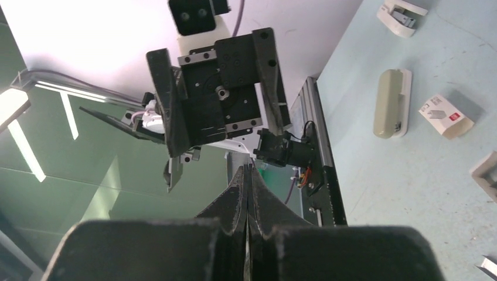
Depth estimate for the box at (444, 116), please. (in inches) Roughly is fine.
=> 11 inches.
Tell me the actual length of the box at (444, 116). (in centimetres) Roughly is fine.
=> 5 centimetres.
